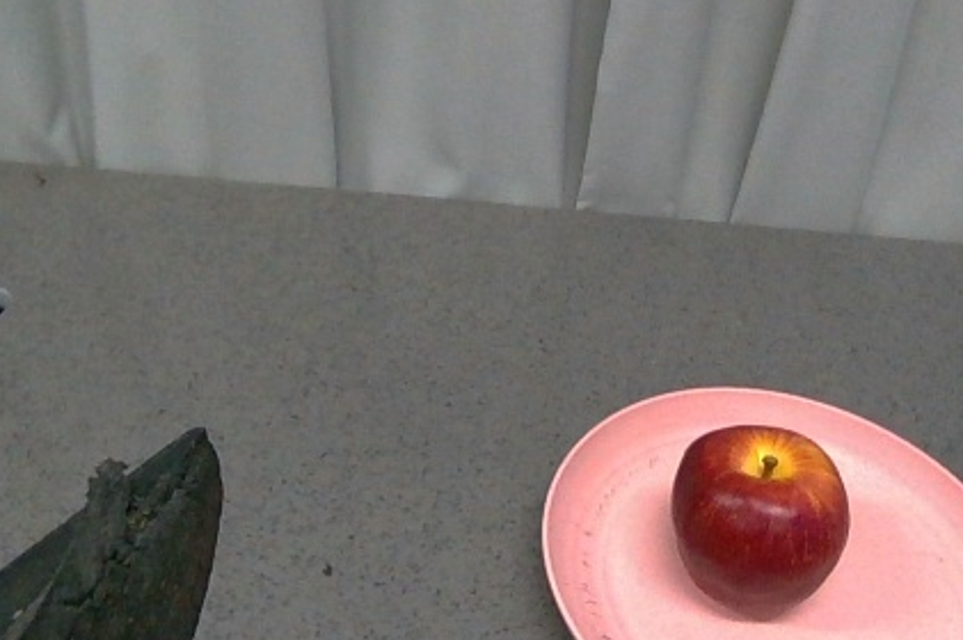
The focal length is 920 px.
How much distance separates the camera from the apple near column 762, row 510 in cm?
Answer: 38.4
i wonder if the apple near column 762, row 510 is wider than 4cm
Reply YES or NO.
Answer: YES.
